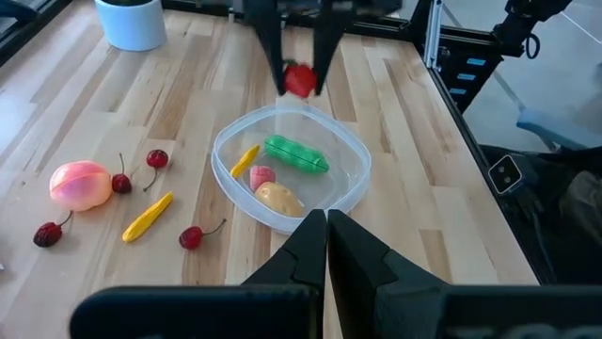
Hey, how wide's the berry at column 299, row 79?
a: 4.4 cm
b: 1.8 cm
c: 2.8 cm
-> c: 2.8 cm
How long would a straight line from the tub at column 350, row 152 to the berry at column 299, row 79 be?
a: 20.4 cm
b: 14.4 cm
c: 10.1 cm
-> a: 20.4 cm
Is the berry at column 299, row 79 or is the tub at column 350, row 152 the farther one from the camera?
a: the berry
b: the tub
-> b: the tub
